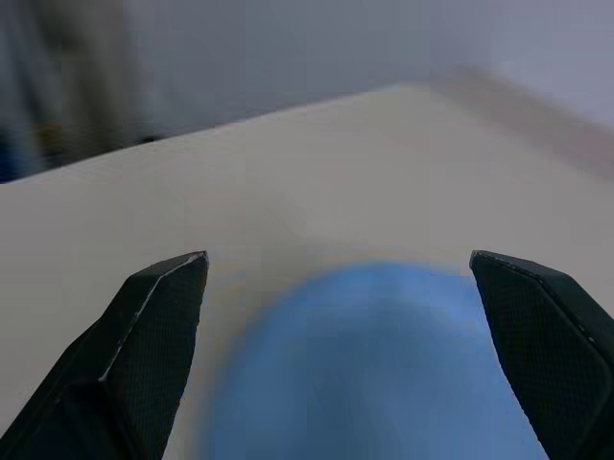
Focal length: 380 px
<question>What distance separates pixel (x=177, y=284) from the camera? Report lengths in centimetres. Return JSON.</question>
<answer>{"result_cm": 8.2}</answer>
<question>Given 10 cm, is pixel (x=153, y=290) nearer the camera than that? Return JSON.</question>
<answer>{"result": true}</answer>
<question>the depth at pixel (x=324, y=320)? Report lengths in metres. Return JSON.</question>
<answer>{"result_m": 0.190}</answer>
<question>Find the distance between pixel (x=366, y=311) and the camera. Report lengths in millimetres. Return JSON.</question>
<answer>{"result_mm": 199}</answer>
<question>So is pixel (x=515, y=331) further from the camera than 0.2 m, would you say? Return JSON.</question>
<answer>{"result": false}</answer>
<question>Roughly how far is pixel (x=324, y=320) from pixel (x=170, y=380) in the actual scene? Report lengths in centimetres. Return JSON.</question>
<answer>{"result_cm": 12.0}</answer>
